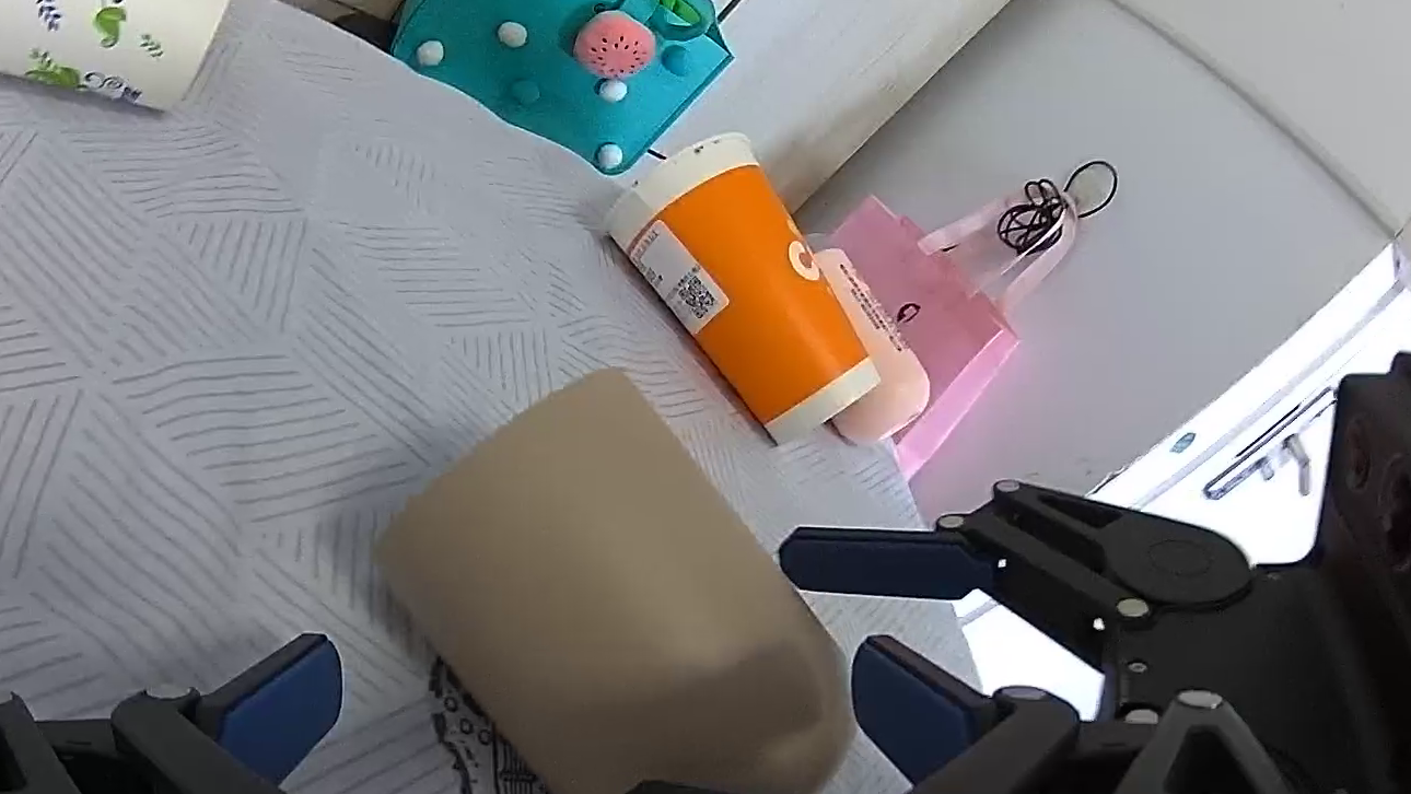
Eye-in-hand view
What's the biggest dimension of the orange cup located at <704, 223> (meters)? about 0.135 meters
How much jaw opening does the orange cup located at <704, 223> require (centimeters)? about 6.7 centimeters
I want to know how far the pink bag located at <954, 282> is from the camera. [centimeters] about 90.5 centimeters
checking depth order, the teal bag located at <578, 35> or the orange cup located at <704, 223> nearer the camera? the orange cup
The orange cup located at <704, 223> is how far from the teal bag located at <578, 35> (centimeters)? about 45.3 centimeters
